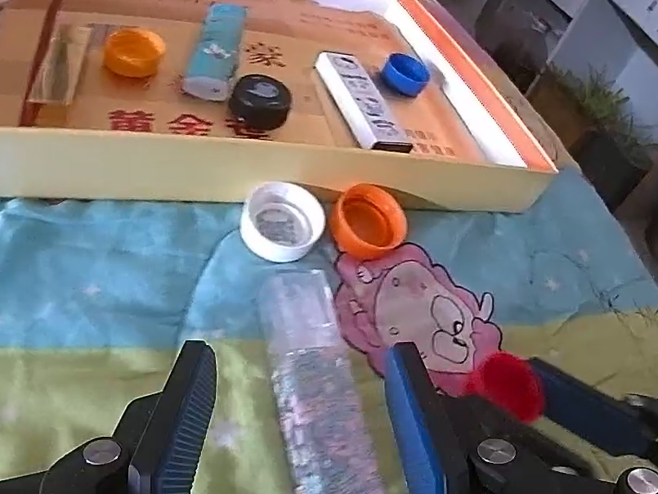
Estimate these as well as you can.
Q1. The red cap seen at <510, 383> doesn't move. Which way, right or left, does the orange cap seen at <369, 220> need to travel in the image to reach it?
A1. Right

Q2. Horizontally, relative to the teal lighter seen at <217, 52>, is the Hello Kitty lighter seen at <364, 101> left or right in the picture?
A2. Right

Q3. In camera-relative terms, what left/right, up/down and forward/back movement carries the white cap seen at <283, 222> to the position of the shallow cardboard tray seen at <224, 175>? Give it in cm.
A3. 2.2 centimeters to the left, 1.8 centimeters up and 0.8 centimeters back

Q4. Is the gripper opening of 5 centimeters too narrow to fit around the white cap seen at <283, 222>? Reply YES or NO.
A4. NO

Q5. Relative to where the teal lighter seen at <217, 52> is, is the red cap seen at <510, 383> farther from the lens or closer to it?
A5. Closer

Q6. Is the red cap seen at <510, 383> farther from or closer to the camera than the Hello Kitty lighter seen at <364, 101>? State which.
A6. Closer

